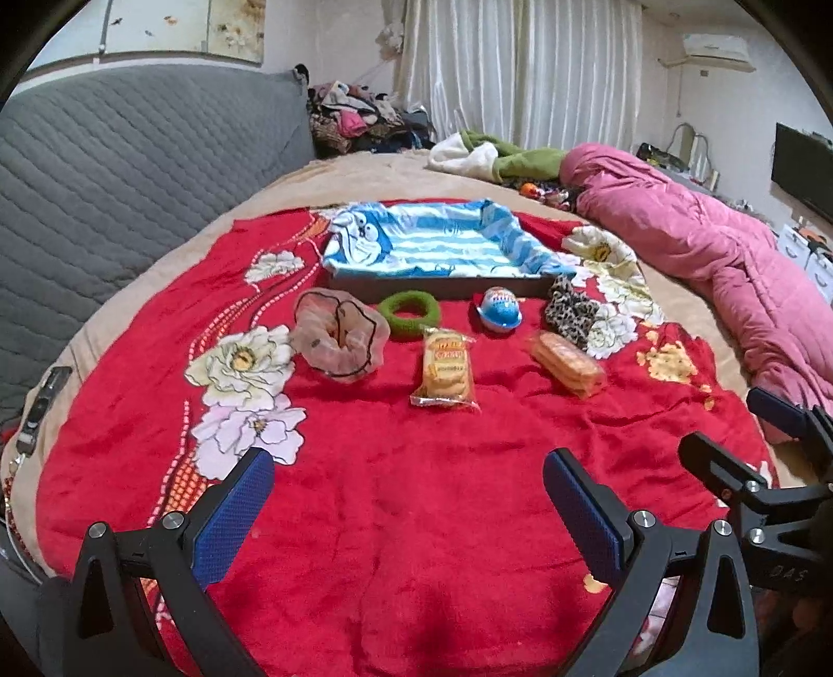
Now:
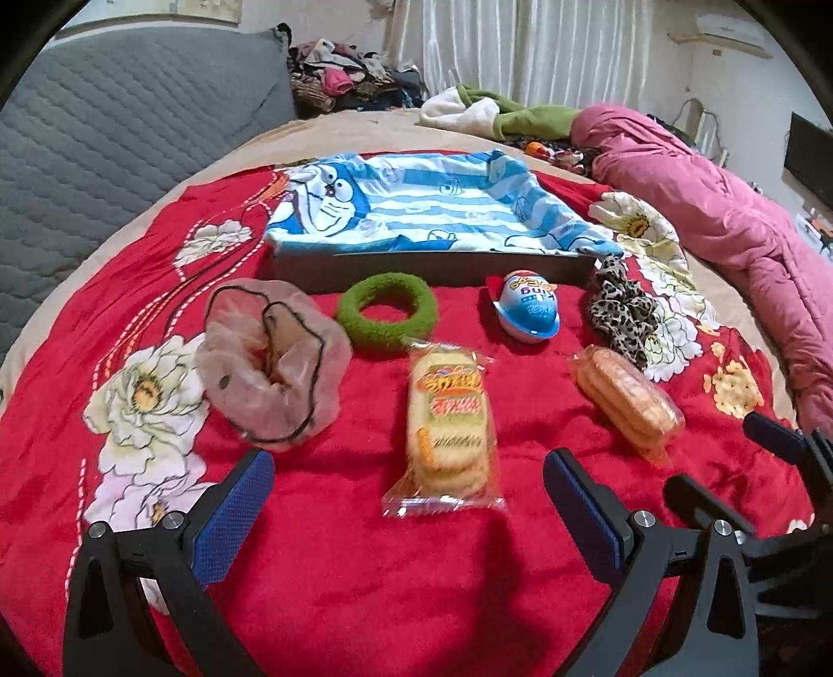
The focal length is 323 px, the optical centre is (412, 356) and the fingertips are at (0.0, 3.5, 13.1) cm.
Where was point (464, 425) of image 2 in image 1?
[453, 362]
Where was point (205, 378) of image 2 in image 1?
[299, 343]
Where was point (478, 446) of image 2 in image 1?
[461, 371]
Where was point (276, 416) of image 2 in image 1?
[346, 362]
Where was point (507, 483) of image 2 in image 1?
[480, 399]
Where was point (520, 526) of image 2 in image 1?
[486, 417]
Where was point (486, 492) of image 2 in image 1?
[466, 399]
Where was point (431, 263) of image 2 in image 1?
[438, 284]
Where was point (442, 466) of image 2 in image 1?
[442, 380]
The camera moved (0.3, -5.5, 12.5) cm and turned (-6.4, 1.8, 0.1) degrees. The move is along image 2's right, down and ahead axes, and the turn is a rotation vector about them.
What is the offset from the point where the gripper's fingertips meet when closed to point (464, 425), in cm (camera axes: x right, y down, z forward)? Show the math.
Match in image 1: (453, 362)
Lens distortion: small
With the camera's turn undone = (453, 362) rotated by (6.4, -1.8, -0.1) degrees = (443, 326)
Parallax in y = 326 - 425 = -99 px
Pixels from centre = 326 - 356 = -30 px
Depth = (focal length * move down - pixels from centre * move ahead) / parallax = (323 * (-5.5) - (-30) * 12.5) / (-99) = (-1776.5 - (-375)) / (-99) = -1401.5 / (-99) = 14.2 cm
Right of the camera ≈ 2.4 cm
Down from the camera ≈ 3.1 cm
Offset = (right, down, depth) - fingertips = (2.4, 3.1, 14.2) - (0.0, 3.5, 13.1) = (2.4, -0.4, 1.1) cm
Between the fingers? maybe
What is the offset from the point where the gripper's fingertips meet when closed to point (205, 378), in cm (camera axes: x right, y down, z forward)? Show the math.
Match in image 1: (299, 343)
Lens distortion: too large to triangulate
Depth by eye ≈ 14.8 cm
Right of the camera ≈ -11.1 cm
Down from the camera ≈ 1.2 cm
Offset = (right, down, depth) - fingertips = (-11.1, 1.2, 14.8) - (0.0, 3.5, 13.1) = (-11.1, -2.3, 1.7) cm
Between the fingers? no
